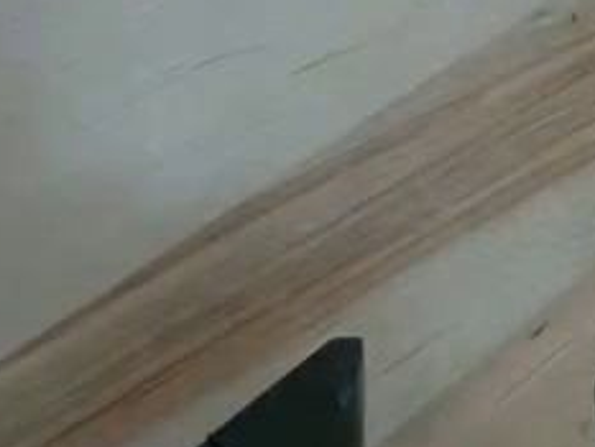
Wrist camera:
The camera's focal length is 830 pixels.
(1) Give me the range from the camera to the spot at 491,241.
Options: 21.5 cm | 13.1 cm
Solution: 13.1 cm
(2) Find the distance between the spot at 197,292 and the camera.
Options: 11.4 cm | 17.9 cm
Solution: 11.4 cm
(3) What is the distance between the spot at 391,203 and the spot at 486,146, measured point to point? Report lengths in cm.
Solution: 1.9 cm
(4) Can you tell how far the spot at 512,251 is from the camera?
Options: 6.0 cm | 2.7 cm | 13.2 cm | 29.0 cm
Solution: 13.2 cm
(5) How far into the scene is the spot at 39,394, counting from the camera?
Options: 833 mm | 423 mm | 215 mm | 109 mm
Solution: 109 mm
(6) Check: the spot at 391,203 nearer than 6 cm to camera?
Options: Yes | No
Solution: No
